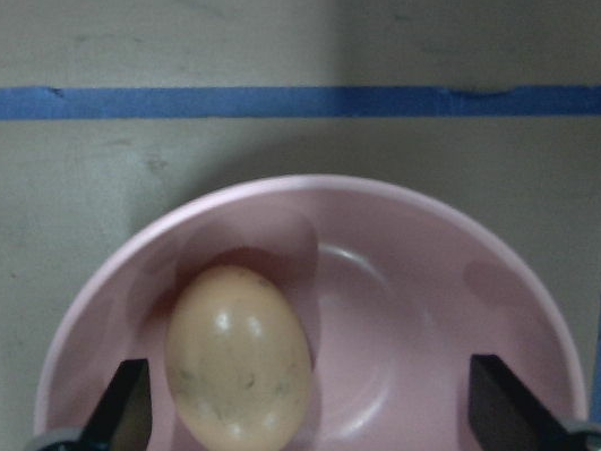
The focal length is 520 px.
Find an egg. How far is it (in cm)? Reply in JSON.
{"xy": [237, 349], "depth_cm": 14.4}
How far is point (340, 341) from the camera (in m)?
0.173
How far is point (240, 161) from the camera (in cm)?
17.2
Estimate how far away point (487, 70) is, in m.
0.168
